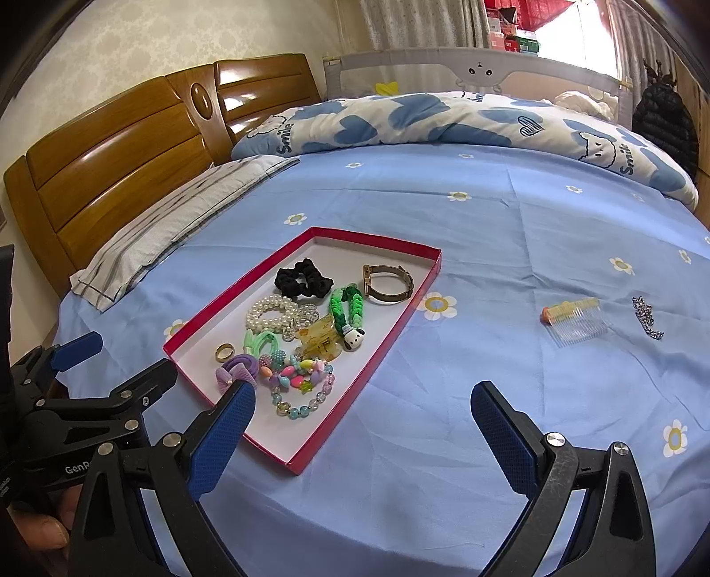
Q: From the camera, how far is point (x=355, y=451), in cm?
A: around 18.4cm
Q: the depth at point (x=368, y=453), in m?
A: around 0.181m
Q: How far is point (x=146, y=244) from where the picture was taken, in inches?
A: around 18.6in
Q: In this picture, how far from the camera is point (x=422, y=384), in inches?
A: around 8.7in
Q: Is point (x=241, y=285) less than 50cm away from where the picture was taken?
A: yes
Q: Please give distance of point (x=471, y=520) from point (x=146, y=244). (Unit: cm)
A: around 71.9cm
